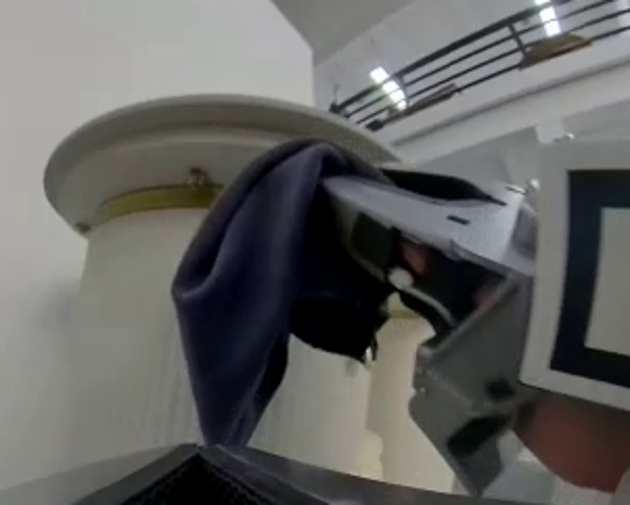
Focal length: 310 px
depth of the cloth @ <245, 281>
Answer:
Around 14.0 cm.
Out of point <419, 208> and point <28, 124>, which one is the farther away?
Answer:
Point <28, 124> sits farther back.
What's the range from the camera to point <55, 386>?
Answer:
About 44.8 cm.
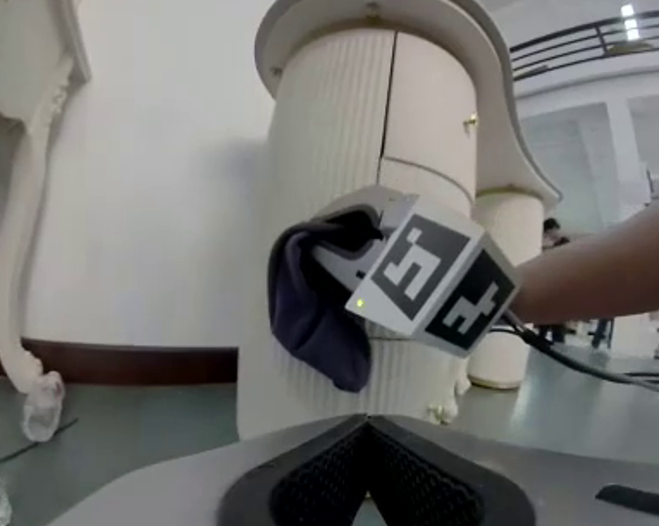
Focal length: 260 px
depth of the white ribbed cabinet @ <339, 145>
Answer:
Around 31.7 cm.
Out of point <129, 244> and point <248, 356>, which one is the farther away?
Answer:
Point <129, 244> sits farther back.
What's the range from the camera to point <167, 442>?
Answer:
About 36.7 cm.
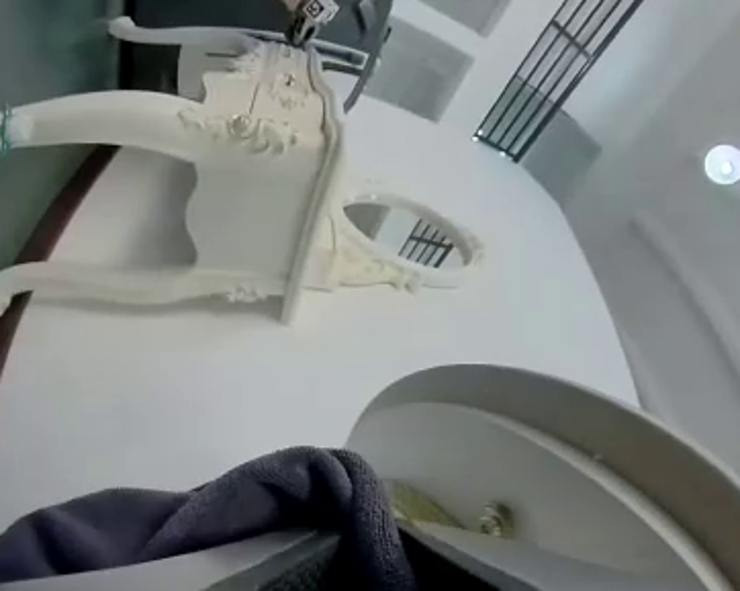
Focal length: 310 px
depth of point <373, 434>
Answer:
Around 22.2 cm.
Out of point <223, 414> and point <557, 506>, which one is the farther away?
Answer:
Point <223, 414> sits farther back.
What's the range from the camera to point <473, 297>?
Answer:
About 116.4 cm.
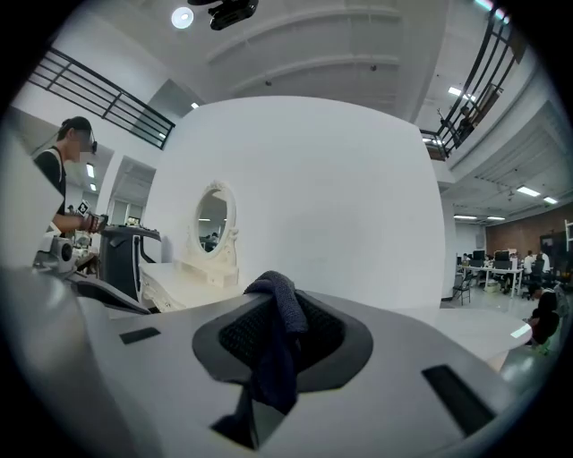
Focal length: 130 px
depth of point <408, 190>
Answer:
Around 63.0 cm.
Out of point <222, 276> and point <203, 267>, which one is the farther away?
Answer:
Point <203, 267> sits farther back.
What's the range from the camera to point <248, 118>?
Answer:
About 123.5 cm.
